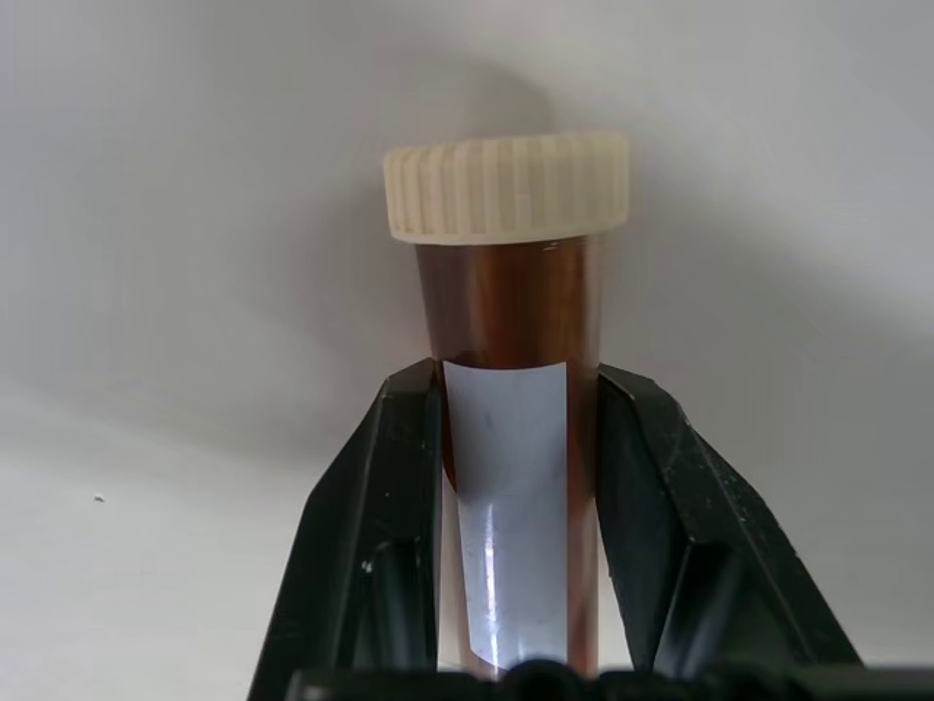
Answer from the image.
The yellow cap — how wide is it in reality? Roughly 1.3 centimeters.
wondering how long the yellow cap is That's around 3.4 centimeters.
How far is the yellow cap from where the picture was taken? The camera is 7.2 centimeters from the yellow cap.
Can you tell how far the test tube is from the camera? 7.3 centimeters or so.
